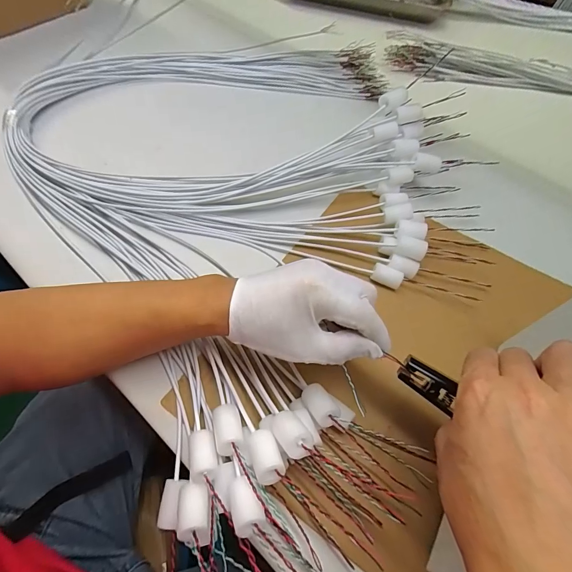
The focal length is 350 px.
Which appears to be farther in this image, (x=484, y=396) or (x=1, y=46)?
(x=1, y=46)

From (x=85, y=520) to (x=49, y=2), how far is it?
0.980m

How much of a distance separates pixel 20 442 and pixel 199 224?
353 mm

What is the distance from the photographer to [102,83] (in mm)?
570

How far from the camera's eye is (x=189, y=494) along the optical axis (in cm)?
26.4

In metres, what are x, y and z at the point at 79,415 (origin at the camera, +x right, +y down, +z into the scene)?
(-0.272, 0.170, 0.460)

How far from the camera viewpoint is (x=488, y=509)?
163mm

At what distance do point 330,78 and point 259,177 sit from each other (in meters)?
0.321

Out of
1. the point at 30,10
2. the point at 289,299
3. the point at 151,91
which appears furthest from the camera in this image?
the point at 30,10

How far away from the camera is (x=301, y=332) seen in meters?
0.259

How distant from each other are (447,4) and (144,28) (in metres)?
0.652

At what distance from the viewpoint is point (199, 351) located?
359mm

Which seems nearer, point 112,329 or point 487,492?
point 487,492

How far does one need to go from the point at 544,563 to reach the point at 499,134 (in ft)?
2.549

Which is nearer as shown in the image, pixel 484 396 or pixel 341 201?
pixel 484 396

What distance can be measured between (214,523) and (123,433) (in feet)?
0.822

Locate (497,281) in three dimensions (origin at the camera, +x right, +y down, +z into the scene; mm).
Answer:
(256, -5, 422)

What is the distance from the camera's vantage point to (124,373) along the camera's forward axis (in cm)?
34.5

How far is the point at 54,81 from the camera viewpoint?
1.759 ft

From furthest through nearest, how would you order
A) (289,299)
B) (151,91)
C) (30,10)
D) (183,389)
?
(30,10)
(151,91)
(183,389)
(289,299)

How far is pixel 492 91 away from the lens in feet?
2.194

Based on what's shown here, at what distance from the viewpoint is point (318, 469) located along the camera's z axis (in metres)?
0.301

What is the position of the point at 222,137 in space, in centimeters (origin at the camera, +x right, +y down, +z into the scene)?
(-11.9, -27.6, 65.2)
